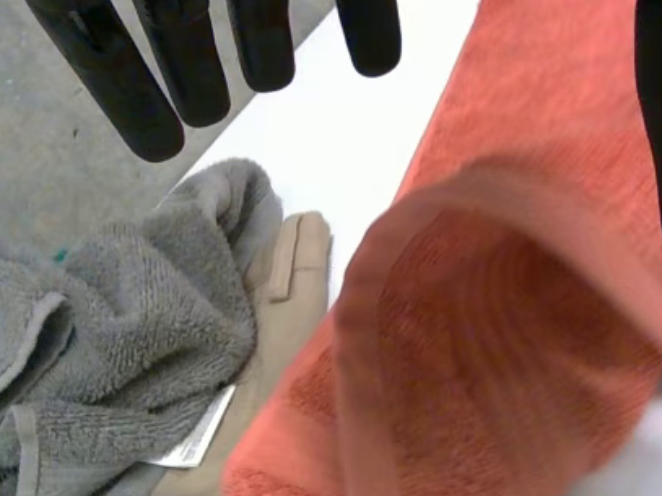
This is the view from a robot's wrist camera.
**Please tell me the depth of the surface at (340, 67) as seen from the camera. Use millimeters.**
approximately 558 mm

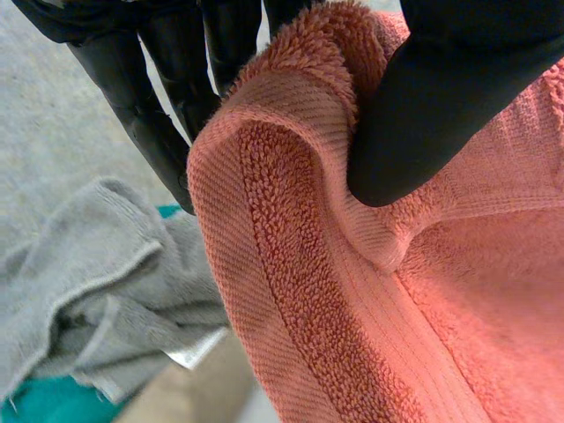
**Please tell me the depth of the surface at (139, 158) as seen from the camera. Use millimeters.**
approximately 554 mm

